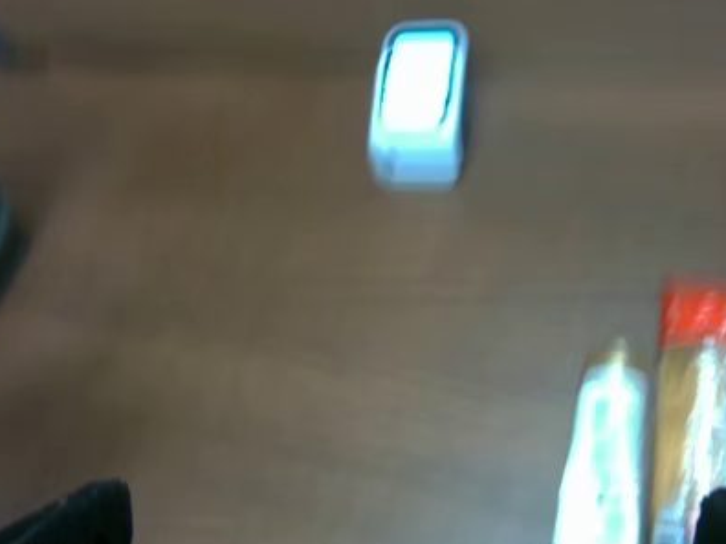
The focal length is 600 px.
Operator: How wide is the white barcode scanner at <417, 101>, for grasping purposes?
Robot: About 9.3 cm
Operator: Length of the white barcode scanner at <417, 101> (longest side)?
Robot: About 17.1 cm
